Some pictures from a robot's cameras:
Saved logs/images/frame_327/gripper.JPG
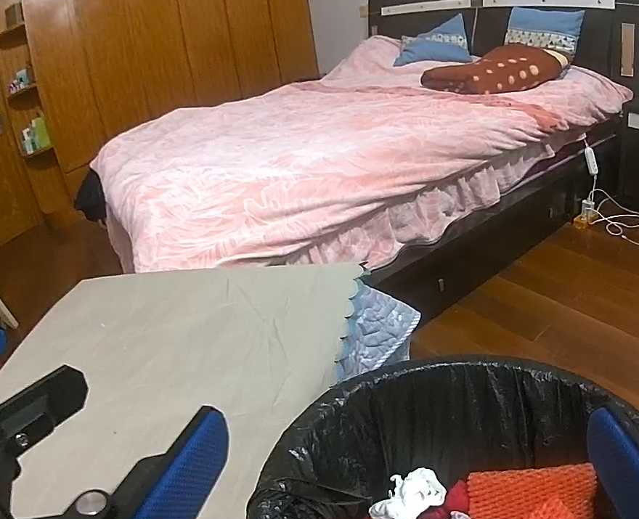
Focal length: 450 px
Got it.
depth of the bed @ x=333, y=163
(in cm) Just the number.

105

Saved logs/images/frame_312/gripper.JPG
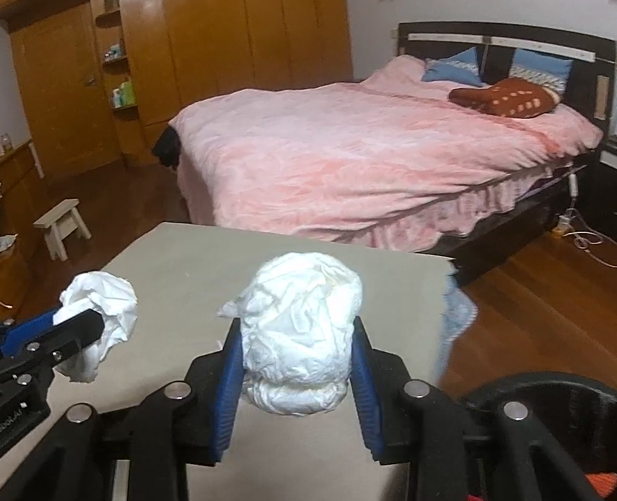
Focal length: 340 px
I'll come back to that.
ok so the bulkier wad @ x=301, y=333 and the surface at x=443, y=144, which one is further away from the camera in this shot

surface at x=443, y=144

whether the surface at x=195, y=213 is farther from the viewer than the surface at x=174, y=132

no

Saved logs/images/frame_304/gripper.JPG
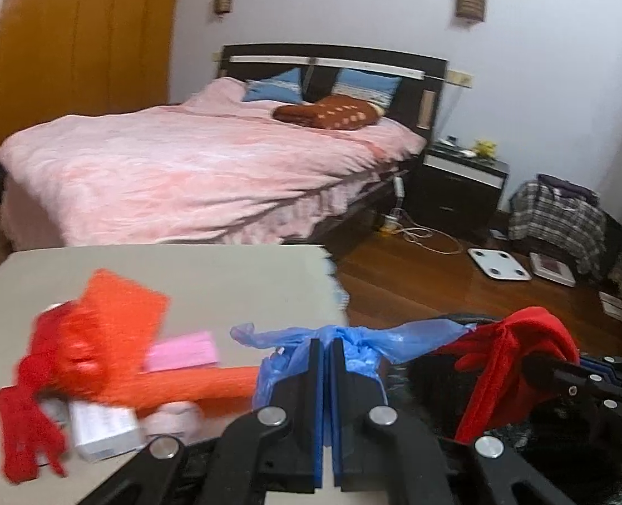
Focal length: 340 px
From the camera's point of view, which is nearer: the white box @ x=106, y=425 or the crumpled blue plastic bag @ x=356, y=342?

crumpled blue plastic bag

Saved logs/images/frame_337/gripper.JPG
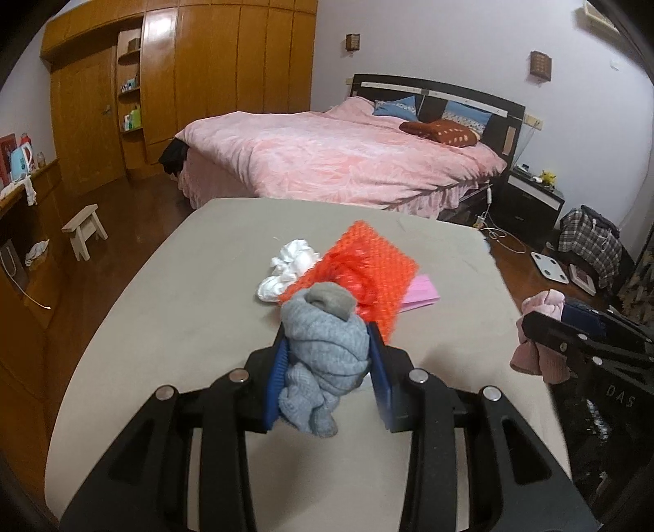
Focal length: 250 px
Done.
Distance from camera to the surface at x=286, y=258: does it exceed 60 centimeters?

no

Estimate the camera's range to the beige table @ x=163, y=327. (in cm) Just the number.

24

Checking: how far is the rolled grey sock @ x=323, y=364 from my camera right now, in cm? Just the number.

10

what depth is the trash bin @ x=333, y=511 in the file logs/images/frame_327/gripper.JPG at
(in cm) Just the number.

35

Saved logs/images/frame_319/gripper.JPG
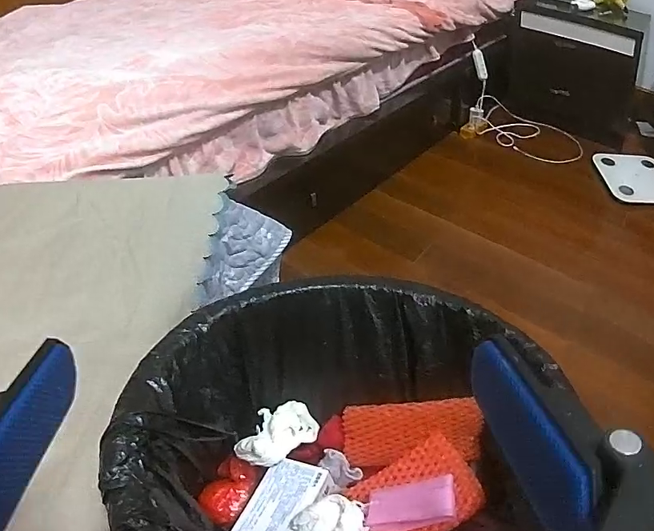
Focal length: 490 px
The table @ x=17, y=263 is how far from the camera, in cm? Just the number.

50

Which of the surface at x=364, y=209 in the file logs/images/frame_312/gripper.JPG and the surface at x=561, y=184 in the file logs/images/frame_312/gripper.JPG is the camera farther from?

surface at x=561, y=184 in the file logs/images/frame_312/gripper.JPG

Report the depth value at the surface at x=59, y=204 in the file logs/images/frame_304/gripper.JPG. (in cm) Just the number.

63

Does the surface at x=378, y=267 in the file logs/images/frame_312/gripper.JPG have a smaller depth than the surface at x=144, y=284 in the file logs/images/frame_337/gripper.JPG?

no

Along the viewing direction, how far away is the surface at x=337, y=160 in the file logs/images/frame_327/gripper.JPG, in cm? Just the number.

105

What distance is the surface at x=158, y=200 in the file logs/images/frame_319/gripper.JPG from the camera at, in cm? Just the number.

58

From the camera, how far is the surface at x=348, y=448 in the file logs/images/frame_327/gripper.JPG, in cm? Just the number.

39

